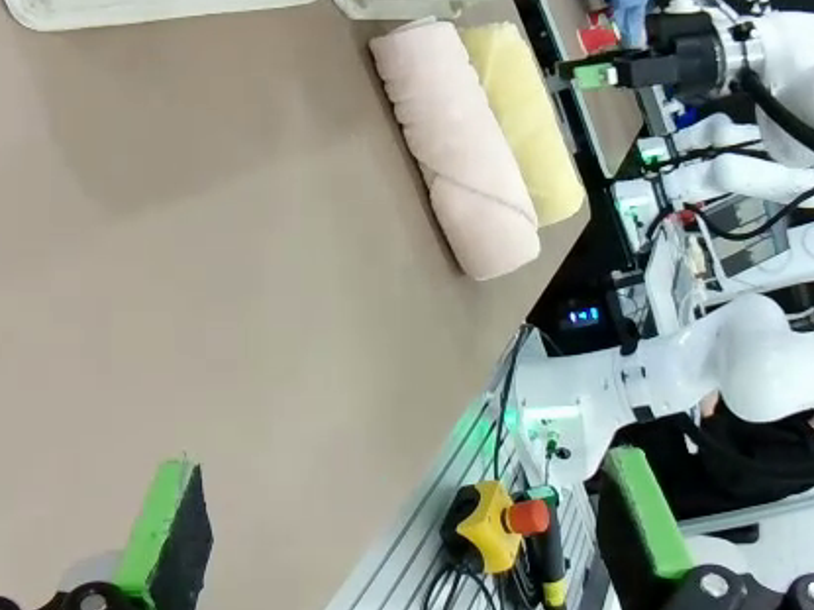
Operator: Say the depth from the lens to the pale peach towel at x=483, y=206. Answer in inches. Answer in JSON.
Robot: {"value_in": 22}
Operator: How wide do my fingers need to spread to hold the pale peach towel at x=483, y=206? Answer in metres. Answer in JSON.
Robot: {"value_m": 0.07}
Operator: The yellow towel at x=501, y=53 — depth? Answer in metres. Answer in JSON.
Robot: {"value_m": 0.67}
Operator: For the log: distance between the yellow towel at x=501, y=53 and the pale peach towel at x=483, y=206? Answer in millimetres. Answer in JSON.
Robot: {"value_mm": 206}
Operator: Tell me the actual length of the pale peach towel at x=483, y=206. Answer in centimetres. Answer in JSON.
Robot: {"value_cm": 21}
